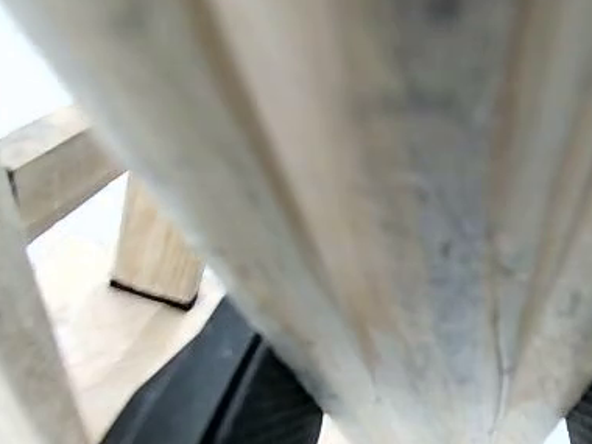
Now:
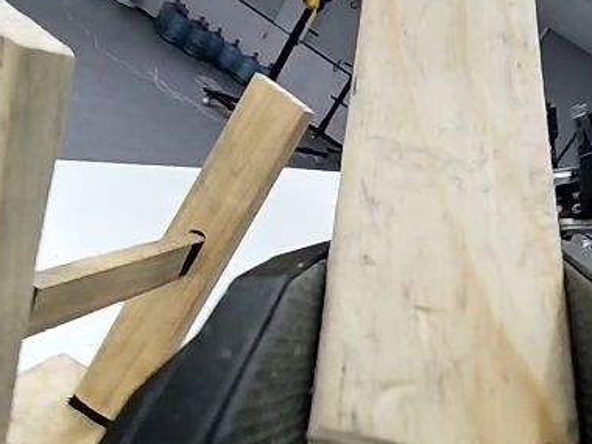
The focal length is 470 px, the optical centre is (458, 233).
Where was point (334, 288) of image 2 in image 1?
moved
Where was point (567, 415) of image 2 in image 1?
moved
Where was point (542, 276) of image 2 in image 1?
moved
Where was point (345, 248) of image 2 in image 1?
moved
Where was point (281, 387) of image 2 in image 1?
on the gripper
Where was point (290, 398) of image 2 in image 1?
on the gripper
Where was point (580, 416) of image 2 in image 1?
on the gripper
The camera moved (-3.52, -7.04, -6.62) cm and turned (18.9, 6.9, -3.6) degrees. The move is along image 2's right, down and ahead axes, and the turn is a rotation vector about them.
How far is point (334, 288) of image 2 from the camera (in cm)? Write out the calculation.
Same point in image 1: it moved, so can't triangulate
Depth ≈ 7.6 cm
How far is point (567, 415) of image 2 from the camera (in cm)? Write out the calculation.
Same point in image 1: it moved, so can't triangulate
Depth ≈ 7.0 cm
